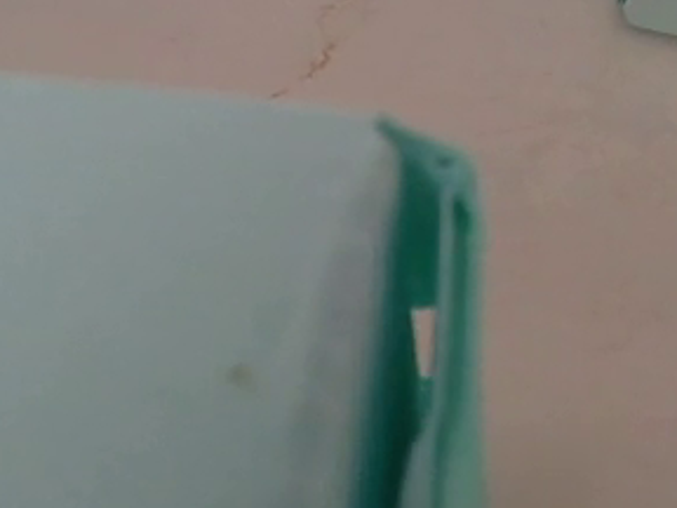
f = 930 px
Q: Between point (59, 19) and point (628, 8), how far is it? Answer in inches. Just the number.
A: 3.6
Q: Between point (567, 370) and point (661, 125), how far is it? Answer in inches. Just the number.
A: 1.6
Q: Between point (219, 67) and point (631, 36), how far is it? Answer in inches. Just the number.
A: 2.5
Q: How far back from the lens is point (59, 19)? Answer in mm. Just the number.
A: 156
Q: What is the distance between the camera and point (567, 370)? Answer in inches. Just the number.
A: 5.0
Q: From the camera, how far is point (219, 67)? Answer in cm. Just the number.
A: 14.9
